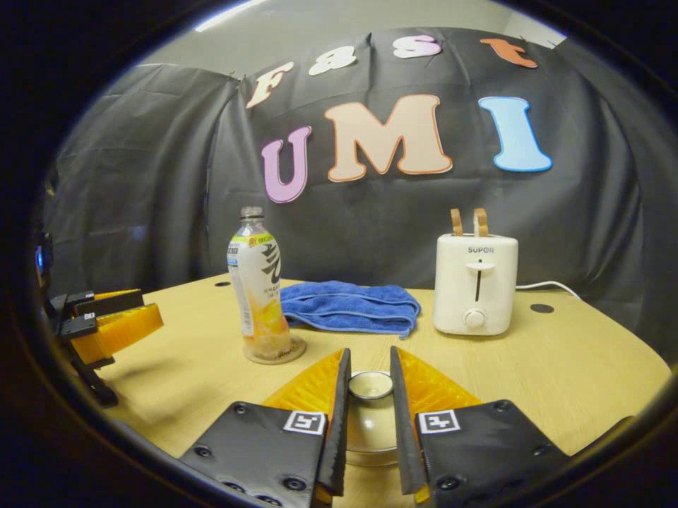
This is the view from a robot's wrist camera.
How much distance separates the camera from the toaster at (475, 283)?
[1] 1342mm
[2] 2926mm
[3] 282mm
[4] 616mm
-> 3
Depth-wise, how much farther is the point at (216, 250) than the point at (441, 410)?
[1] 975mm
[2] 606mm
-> 1
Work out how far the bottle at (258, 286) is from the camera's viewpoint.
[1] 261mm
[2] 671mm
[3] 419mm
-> 1
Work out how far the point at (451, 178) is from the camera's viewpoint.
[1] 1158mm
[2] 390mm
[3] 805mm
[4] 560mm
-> 4
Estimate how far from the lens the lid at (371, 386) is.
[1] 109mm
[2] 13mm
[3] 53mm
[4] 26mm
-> 1
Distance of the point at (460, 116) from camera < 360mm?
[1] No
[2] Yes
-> 1
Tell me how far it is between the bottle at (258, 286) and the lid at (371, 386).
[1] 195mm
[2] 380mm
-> 1
